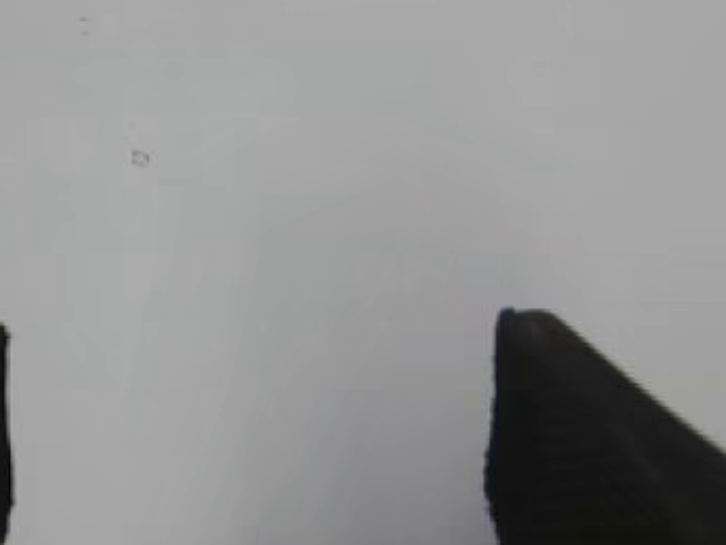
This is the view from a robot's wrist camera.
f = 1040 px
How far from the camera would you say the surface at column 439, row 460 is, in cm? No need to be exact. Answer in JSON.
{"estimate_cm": 37}
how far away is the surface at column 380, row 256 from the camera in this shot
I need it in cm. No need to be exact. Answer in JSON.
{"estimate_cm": 41}
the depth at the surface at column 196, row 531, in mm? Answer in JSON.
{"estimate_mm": 351}
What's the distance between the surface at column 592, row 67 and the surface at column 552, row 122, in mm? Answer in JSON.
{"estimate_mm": 40}
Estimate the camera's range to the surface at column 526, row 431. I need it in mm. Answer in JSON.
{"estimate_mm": 111}
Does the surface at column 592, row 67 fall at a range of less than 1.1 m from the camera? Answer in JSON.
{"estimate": true}
